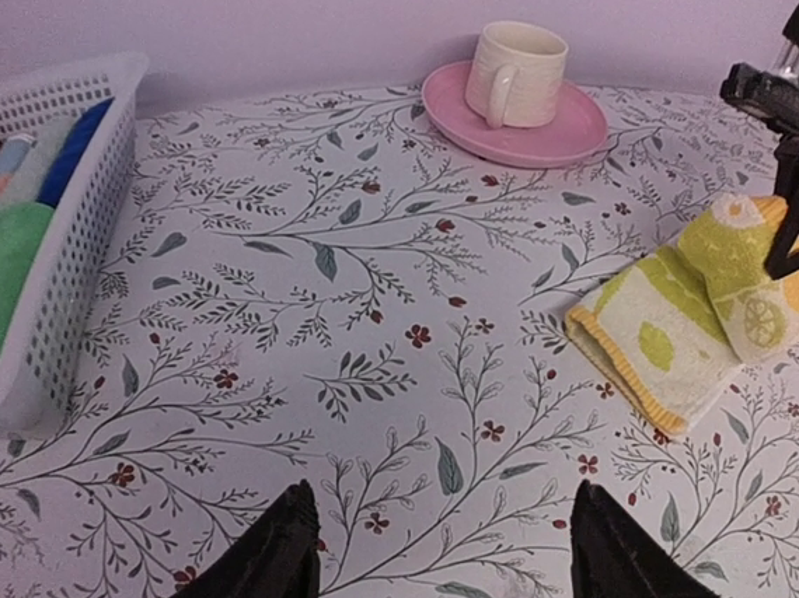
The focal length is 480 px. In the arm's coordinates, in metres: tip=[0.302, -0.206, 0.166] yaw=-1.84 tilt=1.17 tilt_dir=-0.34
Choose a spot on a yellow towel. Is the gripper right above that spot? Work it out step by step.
Yellow towel: pixel (659, 338)
Going straight down, the gripper lands at: (401, 569)
Offset right in the picture ≈ 0.180 m
Offset up in the picture ≈ 0.150 m
Picture right, in the arm's axes = (cos(yaw), sin(yaw)) = (cos(-1.84), sin(-1.84)) = (-0.266, -0.964)
Picture up, in the arm's axes = (-sin(yaw), cos(yaw)) = (0.964, -0.266)
Move = offset right * picture right + offset up * picture up = 0.180 * (-0.266, -0.964) + 0.150 * (0.964, -0.266) = (0.097, -0.213) m
New position = tip + move = (0.302, -0.206) + (0.097, -0.213) = (0.399, -0.419) m
Distance to move = sqrt(0.097^2 + (-0.213)^2) = 0.234 m
Lined up (within 0.02 m)? 0.234 >= 0.02, so no
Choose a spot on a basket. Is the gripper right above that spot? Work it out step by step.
Basket: pixel (98, 219)
Going straight down, the gripper lands at: (401, 569)
Offset right in the picture ≈ -0.238 m
Offset up in the picture ≈ 0.193 m
Picture right, in the arm's axes = (cos(yaw), sin(yaw)) = (cos(-1.84), sin(-1.84)) = (-0.266, -0.964)
Picture up, in the arm's axes = (-sin(yaw), cos(yaw)) = (0.964, -0.266)
Move = offset right * picture right + offset up * picture up = -0.238 * (-0.266, -0.964) + 0.193 * (0.964, -0.266) = (0.249, 0.178) m
New position = tip + move = (0.302, -0.206) + (0.249, 0.178) = (0.551, -0.028) m
Distance to move = sqrt(0.249^2 + 0.178^2) = 0.306 m
Lined up (within 0.02 m)? 0.306 >= 0.02, so no
